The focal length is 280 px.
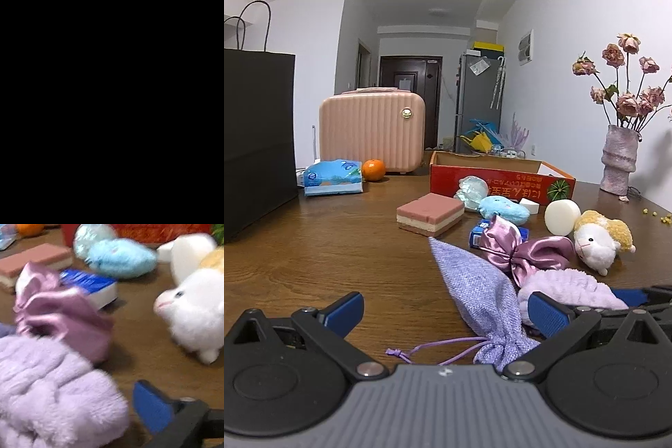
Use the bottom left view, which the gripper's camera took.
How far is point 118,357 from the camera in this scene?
0.726 feet

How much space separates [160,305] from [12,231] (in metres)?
0.516

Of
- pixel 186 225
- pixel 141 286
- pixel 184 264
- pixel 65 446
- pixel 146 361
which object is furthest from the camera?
pixel 186 225

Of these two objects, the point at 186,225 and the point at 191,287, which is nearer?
the point at 191,287

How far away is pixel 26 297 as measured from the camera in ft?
0.738

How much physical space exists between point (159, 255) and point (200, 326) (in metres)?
0.231

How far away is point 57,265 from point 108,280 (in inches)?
4.53

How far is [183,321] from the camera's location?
197 mm

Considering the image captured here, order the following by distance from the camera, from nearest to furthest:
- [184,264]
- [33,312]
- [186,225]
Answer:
[33,312] → [184,264] → [186,225]

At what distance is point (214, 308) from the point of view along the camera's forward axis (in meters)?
0.191

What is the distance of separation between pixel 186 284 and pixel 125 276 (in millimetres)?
130

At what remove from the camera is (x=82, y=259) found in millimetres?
435

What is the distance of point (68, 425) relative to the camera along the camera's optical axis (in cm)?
10.9

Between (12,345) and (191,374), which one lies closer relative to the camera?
(12,345)

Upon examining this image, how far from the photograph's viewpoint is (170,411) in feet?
0.341

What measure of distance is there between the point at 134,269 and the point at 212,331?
16.3 centimetres

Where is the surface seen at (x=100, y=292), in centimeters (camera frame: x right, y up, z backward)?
(-1.1, 4.2, -27.3)

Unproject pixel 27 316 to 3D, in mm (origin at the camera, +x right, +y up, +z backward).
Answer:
(-59, 13, -192)

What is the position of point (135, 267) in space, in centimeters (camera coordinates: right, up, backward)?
(2.9, 8.0, -32.6)

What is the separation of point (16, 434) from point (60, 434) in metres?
0.024

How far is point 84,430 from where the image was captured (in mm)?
113

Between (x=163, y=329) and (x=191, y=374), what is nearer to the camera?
(x=191, y=374)

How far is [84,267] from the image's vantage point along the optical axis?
0.405m
